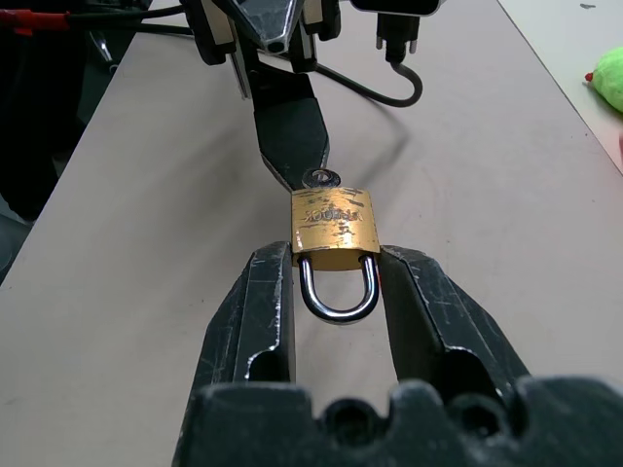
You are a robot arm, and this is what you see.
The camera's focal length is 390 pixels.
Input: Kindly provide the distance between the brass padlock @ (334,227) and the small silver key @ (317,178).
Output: The distance is about 40 mm.
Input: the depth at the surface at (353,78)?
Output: 320 mm from the camera.
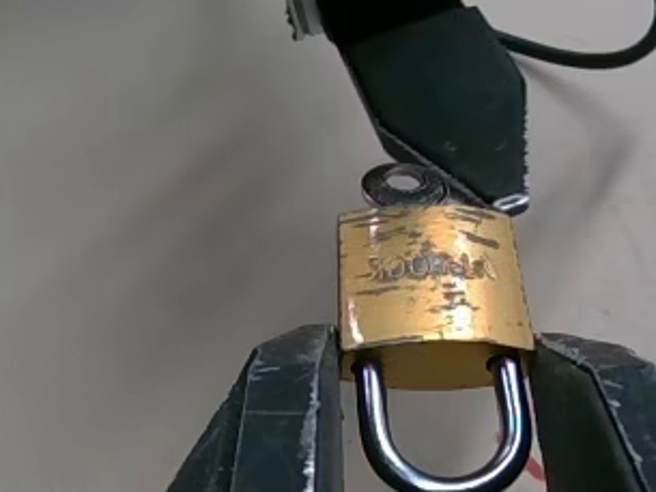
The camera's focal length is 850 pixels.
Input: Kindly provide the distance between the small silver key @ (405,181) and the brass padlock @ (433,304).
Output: The distance is about 29 mm.
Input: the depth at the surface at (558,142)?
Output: 293 mm from the camera.
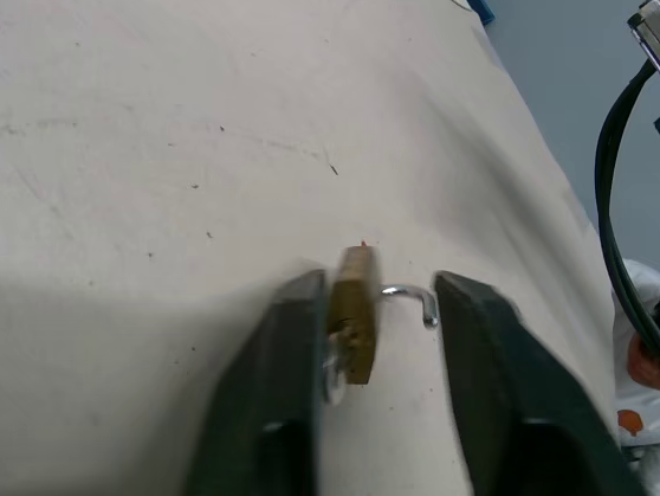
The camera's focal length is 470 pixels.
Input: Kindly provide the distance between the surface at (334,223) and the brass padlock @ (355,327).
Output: The distance is about 50 mm.
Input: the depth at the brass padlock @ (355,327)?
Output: 91 mm from the camera.
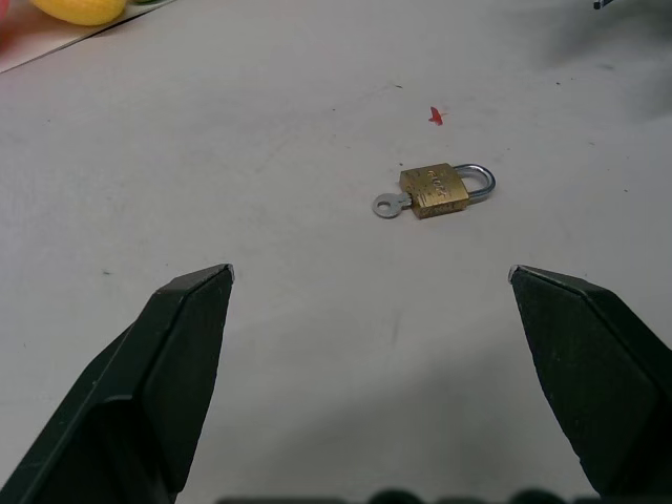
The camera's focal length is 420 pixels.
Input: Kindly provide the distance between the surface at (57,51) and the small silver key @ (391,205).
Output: The distance is about 232 mm.
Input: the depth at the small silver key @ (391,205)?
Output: 173 mm from the camera.
